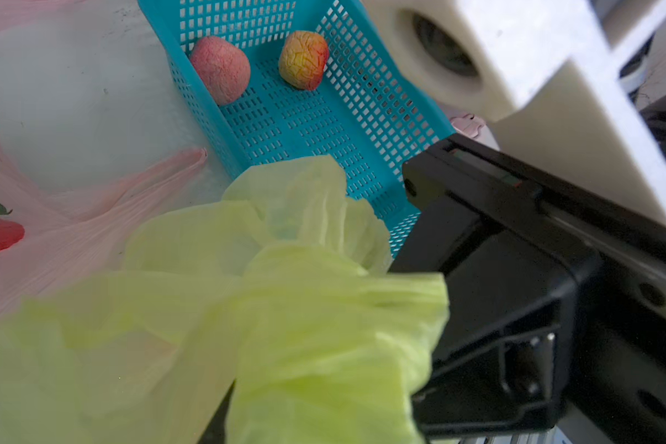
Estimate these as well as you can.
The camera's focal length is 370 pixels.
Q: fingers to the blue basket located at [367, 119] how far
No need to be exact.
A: Approximately 17 inches.
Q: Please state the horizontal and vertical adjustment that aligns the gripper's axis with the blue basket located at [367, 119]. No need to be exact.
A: Right: 3 inches, down: 3 inches.
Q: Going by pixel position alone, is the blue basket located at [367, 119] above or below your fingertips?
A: Above.
